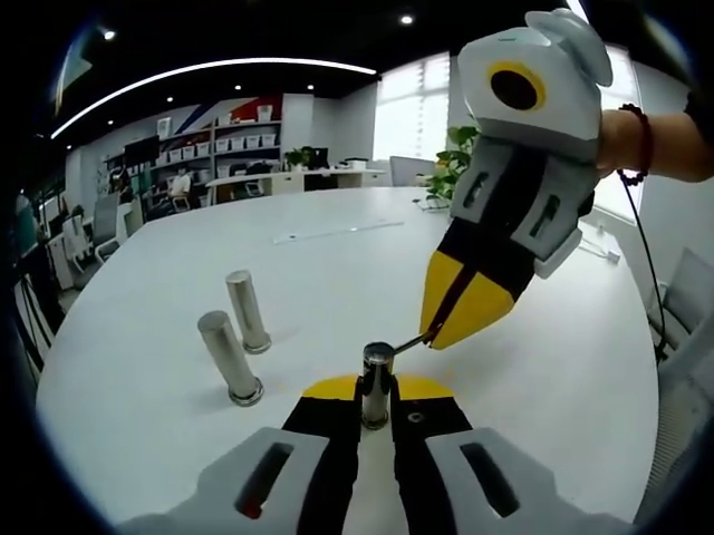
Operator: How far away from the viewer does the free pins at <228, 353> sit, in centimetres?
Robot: 10.7 cm.
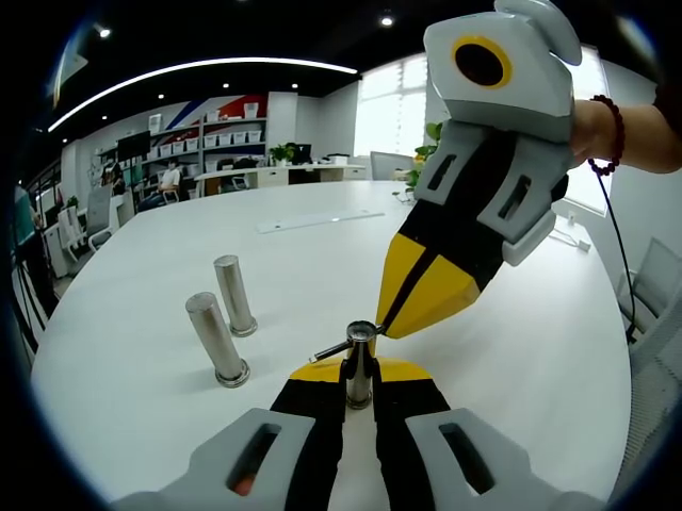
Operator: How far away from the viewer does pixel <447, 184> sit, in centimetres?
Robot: 10.5 cm.
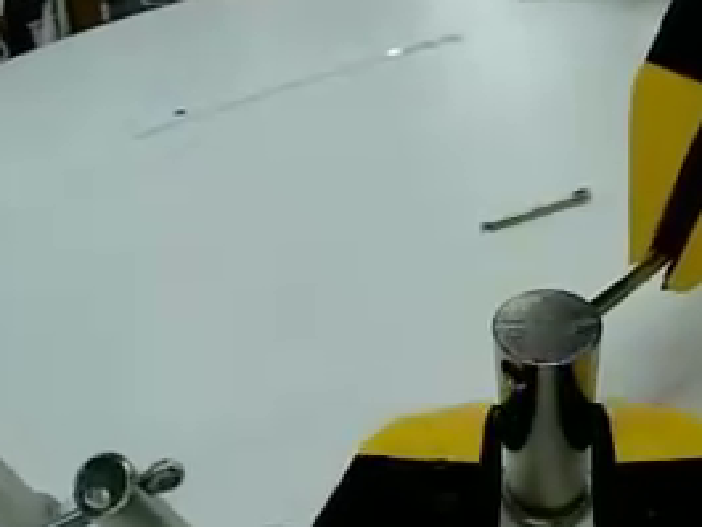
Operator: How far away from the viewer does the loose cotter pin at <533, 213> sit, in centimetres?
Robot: 23.0 cm.
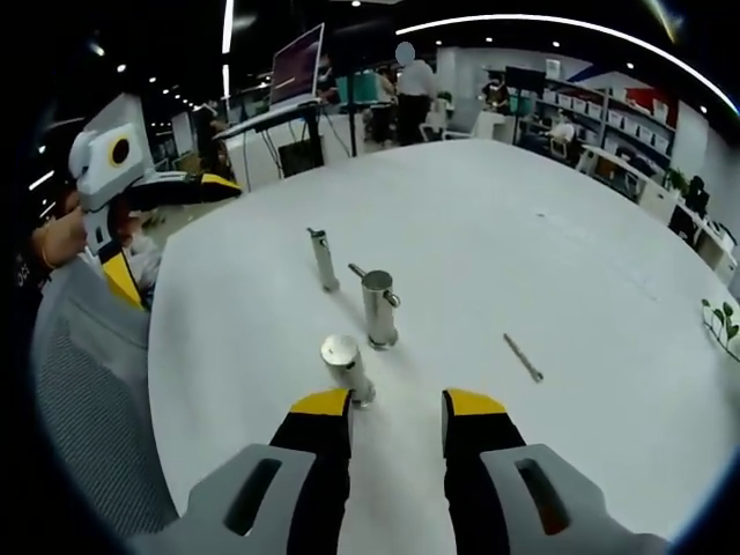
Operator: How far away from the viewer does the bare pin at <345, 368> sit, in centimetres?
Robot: 11.2 cm.
